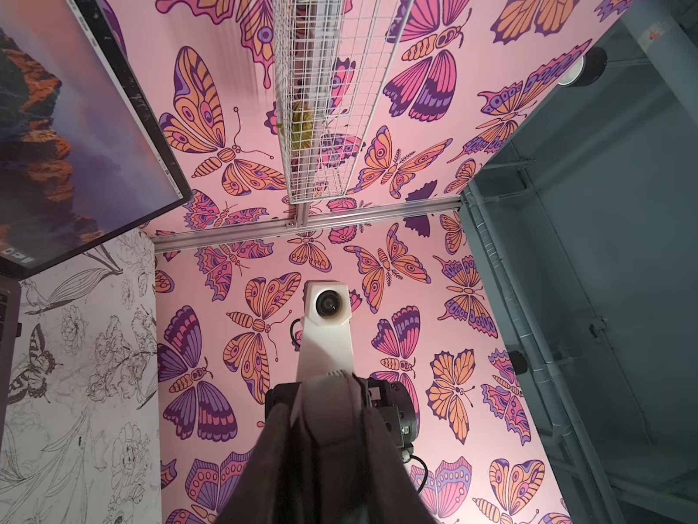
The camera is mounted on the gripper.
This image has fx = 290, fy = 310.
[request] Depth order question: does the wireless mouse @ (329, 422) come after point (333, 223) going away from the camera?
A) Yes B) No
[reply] B
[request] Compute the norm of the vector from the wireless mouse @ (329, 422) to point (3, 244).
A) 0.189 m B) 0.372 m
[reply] B
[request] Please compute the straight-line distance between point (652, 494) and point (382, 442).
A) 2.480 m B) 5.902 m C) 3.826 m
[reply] A
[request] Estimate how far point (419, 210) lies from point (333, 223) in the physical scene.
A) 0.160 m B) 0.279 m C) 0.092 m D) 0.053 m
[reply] B
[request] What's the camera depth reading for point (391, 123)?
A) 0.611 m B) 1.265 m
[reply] A
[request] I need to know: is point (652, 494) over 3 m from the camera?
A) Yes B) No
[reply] B
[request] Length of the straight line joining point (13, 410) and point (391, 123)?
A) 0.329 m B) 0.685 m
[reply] B
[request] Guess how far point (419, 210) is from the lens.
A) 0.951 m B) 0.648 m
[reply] A
